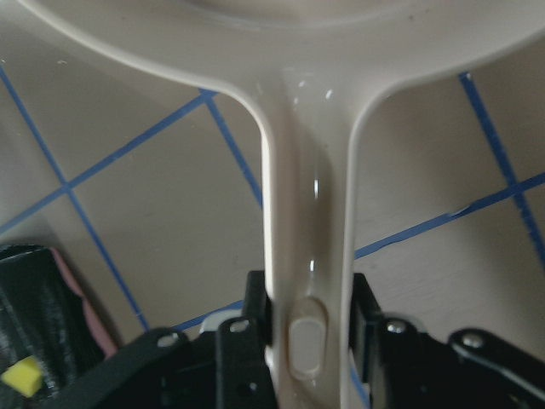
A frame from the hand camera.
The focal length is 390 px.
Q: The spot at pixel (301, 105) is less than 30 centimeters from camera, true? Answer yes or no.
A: Yes.
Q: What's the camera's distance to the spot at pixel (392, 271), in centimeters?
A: Roughly 42.2 centimeters.
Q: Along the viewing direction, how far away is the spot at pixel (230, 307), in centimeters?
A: I'd estimate 47.6 centimeters.
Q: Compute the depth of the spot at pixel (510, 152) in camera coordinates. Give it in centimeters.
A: Estimated at 37.3 centimeters.
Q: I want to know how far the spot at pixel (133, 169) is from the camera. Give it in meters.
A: I'd estimate 0.482 meters.
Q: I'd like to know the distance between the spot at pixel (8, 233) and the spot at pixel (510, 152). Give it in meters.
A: Just about 0.643 meters.
